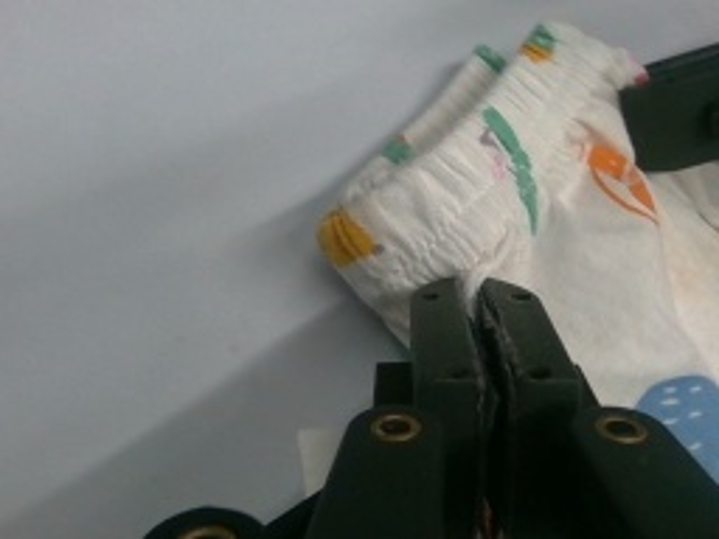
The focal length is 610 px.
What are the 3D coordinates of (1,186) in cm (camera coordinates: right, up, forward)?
(-6.3, 1.5, 11.4)

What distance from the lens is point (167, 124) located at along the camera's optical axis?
13.2cm

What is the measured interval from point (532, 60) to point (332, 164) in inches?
2.10

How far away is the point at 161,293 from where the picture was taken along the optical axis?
112 mm

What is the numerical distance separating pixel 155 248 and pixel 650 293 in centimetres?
9.3

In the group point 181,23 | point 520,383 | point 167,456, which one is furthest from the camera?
point 181,23

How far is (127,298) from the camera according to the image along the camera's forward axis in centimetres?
11.0

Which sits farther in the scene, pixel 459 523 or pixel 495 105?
pixel 495 105

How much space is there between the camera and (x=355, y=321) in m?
0.11

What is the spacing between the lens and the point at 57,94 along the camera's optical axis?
0.421ft

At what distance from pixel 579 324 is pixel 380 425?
0.05 m

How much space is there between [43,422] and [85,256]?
3.0 centimetres

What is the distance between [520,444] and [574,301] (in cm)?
4.4

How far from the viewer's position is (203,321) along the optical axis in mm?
112

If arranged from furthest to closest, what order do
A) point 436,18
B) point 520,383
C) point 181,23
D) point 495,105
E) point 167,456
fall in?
point 436,18
point 181,23
point 495,105
point 167,456
point 520,383

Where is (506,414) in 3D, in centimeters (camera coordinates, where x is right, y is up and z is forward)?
(1.8, -1.8, 7.3)

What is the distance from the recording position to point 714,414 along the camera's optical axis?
9.5 cm

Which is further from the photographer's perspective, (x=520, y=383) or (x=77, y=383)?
(x=77, y=383)

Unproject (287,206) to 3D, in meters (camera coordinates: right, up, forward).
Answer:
(-0.015, 0.013, 0.130)

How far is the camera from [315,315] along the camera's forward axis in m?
0.12

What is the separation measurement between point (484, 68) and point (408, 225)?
8.3 cm

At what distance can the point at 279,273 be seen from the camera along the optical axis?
0.12m
